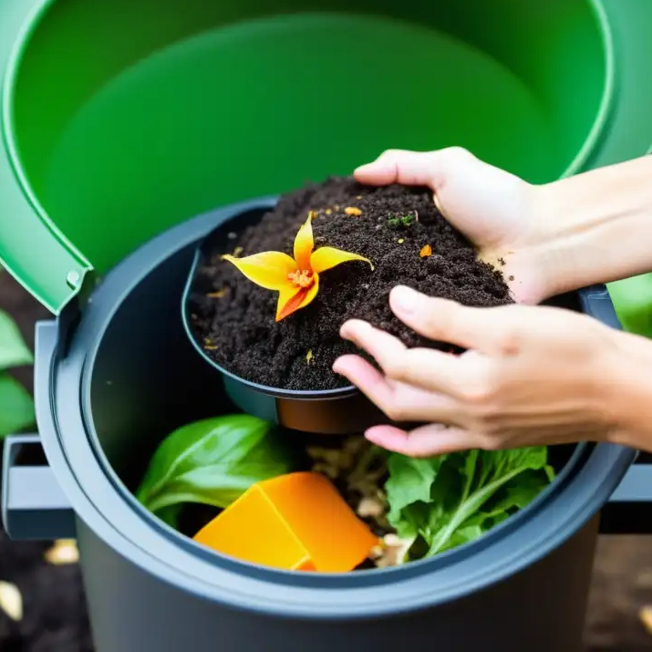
[INFO] further back: the orange plastic piece or the compost bin rim @ (265,582): orange plastic piece
[INFO] the black plastic scoop distance from viewpoint (inches): 35.0
[INFO] the orange plastic piece length (inches): 4.2
